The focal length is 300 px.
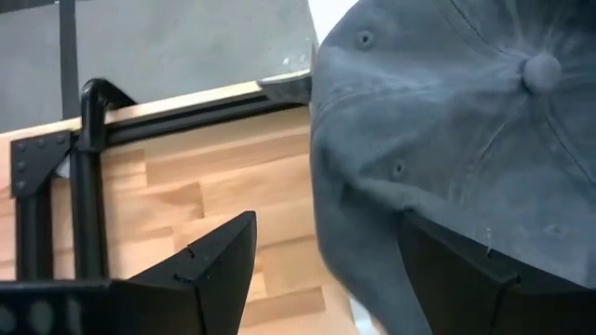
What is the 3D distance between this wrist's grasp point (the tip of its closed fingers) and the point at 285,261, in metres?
0.220

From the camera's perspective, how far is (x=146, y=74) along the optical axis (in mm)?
1171

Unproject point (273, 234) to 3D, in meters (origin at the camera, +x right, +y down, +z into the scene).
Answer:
(-0.029, 0.068, 0.324)

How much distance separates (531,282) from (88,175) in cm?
38.4

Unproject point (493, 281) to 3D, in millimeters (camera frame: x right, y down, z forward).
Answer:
(39, 22, 60)

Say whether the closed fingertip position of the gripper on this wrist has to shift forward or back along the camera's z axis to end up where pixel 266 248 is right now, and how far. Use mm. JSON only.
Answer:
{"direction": "forward", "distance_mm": 209}

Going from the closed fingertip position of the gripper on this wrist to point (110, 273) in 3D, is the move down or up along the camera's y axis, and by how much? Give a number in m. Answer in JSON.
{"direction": "down", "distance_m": 0.088}

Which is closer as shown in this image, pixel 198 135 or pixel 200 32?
pixel 198 135

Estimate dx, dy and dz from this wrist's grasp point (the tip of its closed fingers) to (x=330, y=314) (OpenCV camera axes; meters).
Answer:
(0.019, 0.125, 0.190)

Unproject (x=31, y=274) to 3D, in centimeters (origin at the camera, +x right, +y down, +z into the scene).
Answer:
(-26.9, 10.3, 29.8)

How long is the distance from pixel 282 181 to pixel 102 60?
123.1 centimetres

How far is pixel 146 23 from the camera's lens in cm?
123.7

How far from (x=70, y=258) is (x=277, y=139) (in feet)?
0.843

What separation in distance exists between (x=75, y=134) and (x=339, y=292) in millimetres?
341

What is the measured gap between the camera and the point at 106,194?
0.336 meters

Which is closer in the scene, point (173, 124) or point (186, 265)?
point (186, 265)

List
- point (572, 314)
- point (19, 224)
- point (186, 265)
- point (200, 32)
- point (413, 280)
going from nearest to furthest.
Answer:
point (572, 314) → point (186, 265) → point (413, 280) → point (19, 224) → point (200, 32)

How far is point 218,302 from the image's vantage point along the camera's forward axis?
0.071 metres

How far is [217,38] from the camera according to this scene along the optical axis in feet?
3.982

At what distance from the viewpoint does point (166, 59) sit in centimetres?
118.9

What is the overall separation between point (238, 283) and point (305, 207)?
24.8 cm

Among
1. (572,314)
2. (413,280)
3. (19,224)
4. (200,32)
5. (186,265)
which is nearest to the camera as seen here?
(572,314)

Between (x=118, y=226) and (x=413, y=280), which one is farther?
(x=118, y=226)

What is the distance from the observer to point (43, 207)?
321 millimetres

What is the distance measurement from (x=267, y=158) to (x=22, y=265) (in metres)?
0.270

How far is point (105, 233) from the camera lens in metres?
0.322

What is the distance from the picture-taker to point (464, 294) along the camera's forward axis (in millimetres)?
69
